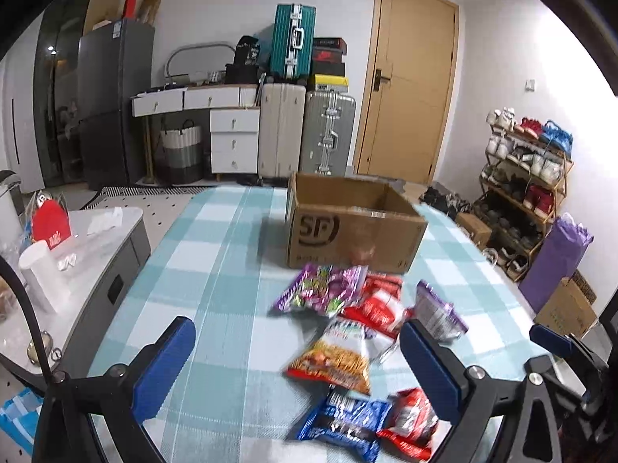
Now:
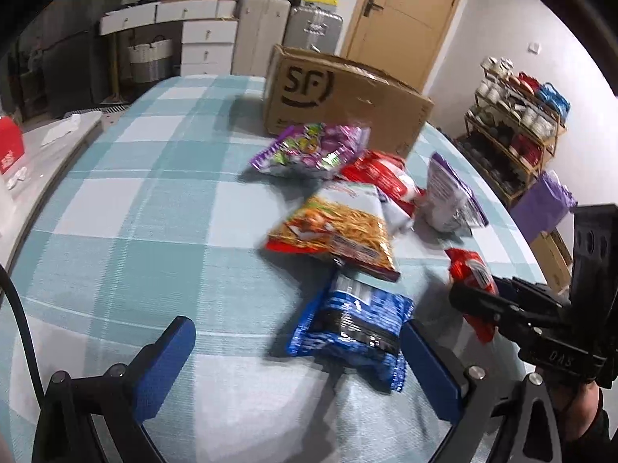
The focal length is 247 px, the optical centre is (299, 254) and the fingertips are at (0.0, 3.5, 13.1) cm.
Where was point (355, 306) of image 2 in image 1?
[340, 414]
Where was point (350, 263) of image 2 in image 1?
[340, 386]
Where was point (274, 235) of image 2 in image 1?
[292, 365]
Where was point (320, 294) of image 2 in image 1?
[321, 403]
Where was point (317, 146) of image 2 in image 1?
[326, 289]
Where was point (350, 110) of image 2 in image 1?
[355, 243]
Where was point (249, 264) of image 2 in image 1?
[276, 382]
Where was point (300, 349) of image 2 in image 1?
[306, 436]
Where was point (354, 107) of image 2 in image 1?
[357, 240]
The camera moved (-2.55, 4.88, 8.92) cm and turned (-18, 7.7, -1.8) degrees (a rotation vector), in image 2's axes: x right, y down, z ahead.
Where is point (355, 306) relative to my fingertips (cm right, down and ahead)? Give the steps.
Same point in image 1: (340, 414)
Lens distortion: too large to triangulate
Depth ≈ 13.5 cm
Right of the camera ≈ 3.2 cm
Down from the camera ≈ 3.0 cm
From the fingertips = (right, down, depth) − fingertips = (3.2, 3.0, 13.5) − (0.0, 3.5, 13.1) = (3.2, -0.5, 0.4) cm
Between the fingers? maybe
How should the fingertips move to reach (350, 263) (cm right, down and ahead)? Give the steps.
Same point in image 1: (340, 386)
Lens distortion: too large to triangulate
Depth ≈ 14.7 cm
Right of the camera = (x − centre x) × depth / focal length = (350 − 299) × 14.7 / 247 = 3.0 cm
Down from the camera = (y − centre y) × depth / focal length = (263 − 254) × 14.7 / 247 = 0.5 cm
From the fingertips = (right, down, depth) − fingertips = (3.0, 0.5, 14.7) − (0.0, 3.5, 13.1) = (3.0, -3.0, 1.6) cm
Between the fingers? no
